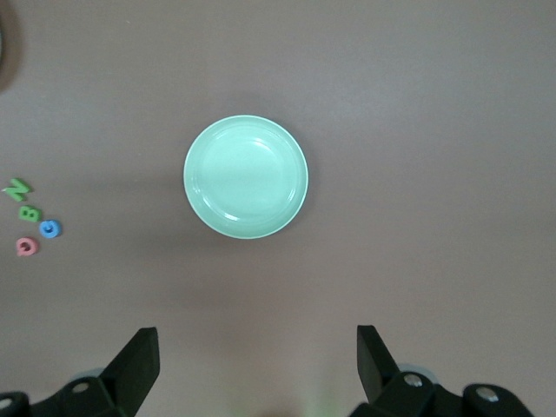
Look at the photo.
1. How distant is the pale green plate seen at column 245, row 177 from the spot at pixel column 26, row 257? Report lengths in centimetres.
42.6
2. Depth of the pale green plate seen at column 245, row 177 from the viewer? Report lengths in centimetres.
55.6
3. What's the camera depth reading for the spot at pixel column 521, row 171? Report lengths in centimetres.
54.8
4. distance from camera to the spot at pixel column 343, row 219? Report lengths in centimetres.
57.3
